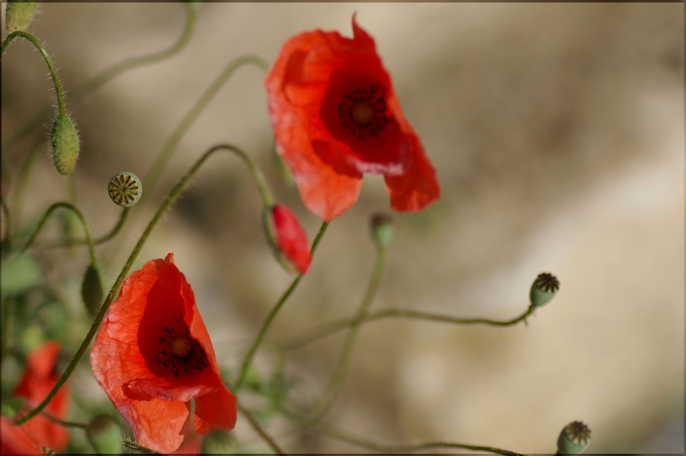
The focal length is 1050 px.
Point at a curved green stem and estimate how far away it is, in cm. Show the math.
Location: (123, 277)
Endpoints: (20, 423), (221, 144)
Apparent size = √((221 - 20)² + (423 - 144)²) = 344 px
Real size ≈ 9.4 cm
Distance from the camera = focal length × real size / apparent size = 1050 × 9.4 / 344 = 28.7 cm
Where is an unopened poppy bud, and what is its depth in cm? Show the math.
Location: (286, 238)
Endpoints: (271, 206), (304, 273)
Apparent size = √((304 - 271)² + (273 - 206)²) = 75 px
Real size ≈ 2.1 cm
Distance from the camera = focal length × real size / apparent size = 1050 × 2.1 / 75 = 29.4 cm
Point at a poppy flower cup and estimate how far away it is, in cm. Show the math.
Location: (344, 123)
Endpoints: (291, 38), (399, 210)
Apparent size = √((399 - 291)² + (210 - 38)²) = 203 px
Real size ≈ 5.9 cm
Distance from the camera = focal length × real size / apparent size = 1050 × 5.9 / 203 = 30.5 cm
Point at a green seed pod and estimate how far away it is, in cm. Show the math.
Location: (65, 145)
Endpoints: (64, 116), (65, 175)
Apparent size = √((65 - 64)² + (175 - 116)²) = 59 px
Real size ≈ 1.7 cm
Distance from the camera = focal length × real size / apparent size = 1050 × 1.7 / 59 = 30.3 cm
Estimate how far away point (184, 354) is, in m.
0.308
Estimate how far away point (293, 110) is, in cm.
30.3
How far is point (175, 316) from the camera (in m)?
0.304
